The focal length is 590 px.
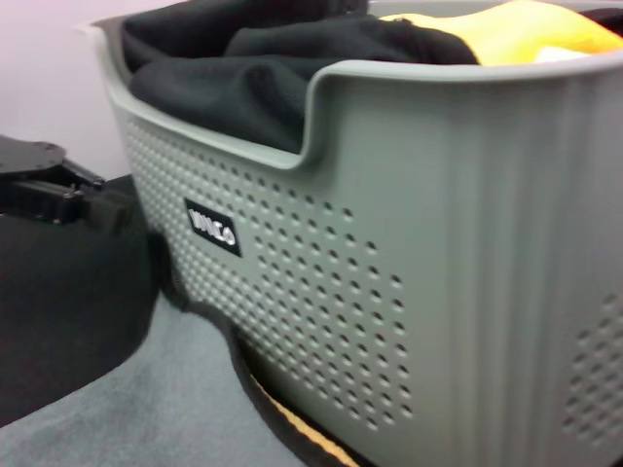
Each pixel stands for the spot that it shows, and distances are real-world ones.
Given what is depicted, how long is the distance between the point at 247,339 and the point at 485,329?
0.16m

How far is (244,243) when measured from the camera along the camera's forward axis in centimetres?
27.8

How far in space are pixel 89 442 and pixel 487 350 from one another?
0.715 feet

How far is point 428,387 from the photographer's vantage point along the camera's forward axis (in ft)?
0.71

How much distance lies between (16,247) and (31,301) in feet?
0.38

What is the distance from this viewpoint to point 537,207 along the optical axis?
16.4 cm

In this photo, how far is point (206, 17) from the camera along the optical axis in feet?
1.06

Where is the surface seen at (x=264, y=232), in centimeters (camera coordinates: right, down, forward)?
(-2.4, -0.1, 25.9)

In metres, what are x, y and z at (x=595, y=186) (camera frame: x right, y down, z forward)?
(0.076, -0.013, 0.163)

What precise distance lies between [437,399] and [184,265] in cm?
20.2

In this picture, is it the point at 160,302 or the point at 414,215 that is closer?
the point at 414,215

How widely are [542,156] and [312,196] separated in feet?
0.29

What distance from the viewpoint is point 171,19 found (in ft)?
1.07

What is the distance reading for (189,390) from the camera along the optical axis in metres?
0.32

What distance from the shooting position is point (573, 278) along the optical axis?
180 mm

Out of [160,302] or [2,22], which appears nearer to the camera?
[160,302]

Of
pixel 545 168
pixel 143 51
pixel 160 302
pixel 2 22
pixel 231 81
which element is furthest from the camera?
pixel 2 22

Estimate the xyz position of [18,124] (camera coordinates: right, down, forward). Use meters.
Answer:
(-0.313, -0.116, 0.622)

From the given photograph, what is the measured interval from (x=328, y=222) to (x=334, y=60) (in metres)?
0.07

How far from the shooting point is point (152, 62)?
0.31 metres

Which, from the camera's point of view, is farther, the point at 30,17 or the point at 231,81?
the point at 30,17

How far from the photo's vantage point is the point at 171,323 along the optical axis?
14.57 inches

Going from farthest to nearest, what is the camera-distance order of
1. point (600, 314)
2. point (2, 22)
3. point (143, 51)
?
1. point (2, 22)
2. point (143, 51)
3. point (600, 314)
